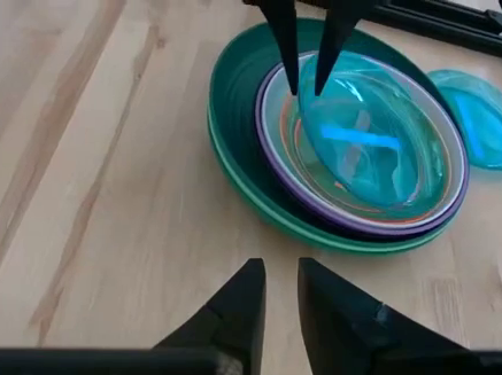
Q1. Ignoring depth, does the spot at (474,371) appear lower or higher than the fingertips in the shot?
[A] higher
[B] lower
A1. B

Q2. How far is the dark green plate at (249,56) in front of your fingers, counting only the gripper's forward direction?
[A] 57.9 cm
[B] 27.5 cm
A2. B

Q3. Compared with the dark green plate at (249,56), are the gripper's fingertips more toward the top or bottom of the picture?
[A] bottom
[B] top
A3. A

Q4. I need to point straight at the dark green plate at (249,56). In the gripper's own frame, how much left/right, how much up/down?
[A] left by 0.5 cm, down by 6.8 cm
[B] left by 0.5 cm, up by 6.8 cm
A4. B

